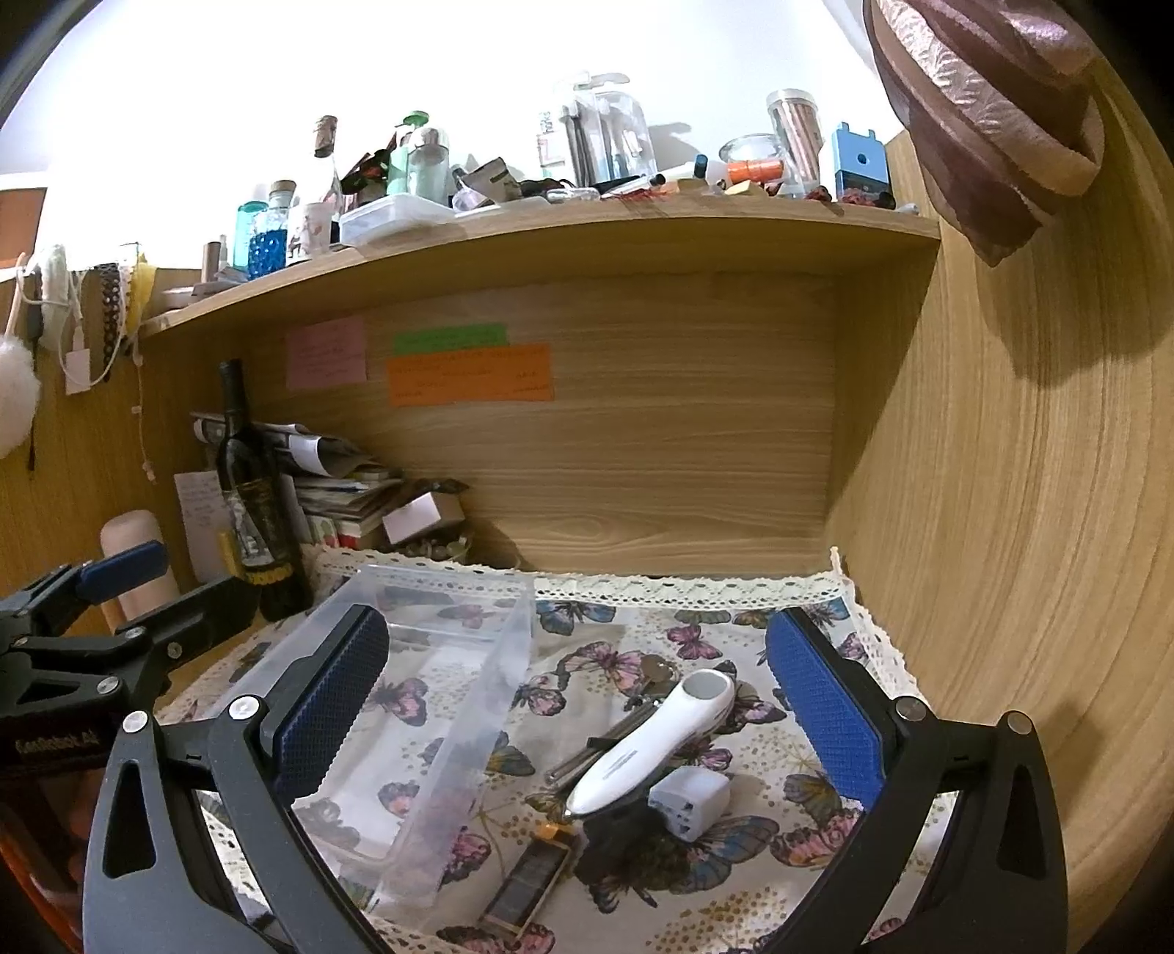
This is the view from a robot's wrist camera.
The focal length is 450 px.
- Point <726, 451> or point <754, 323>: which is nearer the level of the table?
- Point <726, 451>.
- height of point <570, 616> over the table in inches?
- 0.0 inches.
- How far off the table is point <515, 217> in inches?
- 13.1 inches.
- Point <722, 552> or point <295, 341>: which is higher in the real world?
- Point <295, 341>.
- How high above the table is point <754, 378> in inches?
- 8.5 inches.
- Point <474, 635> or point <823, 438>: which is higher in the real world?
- Point <823, 438>.
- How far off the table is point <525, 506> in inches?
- 2.8 inches.
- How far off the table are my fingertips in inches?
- 6.9 inches.
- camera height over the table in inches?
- 9.8 inches.
